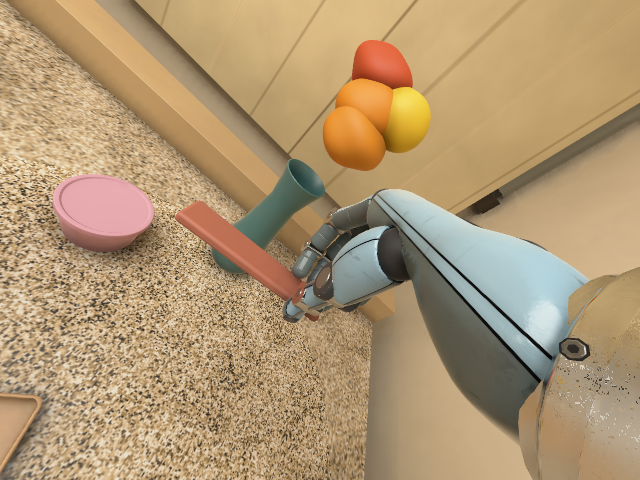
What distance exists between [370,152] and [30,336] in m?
0.423

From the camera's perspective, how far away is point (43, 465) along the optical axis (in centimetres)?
22.4

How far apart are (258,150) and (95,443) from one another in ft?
2.956

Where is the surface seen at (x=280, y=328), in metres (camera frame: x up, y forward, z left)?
(-0.177, 0.481, 0.079)

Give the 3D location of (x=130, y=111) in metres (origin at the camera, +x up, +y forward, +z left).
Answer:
(0.276, 0.518, 0.407)

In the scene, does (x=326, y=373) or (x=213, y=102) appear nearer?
(x=326, y=373)

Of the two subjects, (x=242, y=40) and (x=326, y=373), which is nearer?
(x=326, y=373)

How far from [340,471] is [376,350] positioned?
1.312ft

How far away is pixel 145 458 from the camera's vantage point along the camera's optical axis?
269mm

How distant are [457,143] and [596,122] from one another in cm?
33.2

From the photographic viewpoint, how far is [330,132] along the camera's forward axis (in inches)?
10.87

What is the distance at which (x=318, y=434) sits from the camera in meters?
0.417

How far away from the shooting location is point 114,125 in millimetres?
472

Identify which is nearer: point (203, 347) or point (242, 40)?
point (203, 347)

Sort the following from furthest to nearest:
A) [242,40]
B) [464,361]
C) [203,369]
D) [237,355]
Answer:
[242,40] > [237,355] > [203,369] > [464,361]

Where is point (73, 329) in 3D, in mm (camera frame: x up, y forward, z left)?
(-106, 284, 291)

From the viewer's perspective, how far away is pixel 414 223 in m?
0.097

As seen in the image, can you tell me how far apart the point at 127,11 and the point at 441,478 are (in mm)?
1510

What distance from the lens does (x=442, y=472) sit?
44.6cm

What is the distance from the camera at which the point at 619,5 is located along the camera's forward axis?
53.4 cm

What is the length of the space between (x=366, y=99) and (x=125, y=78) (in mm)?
520

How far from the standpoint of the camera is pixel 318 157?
864 mm

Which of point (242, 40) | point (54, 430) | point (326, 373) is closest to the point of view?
point (54, 430)
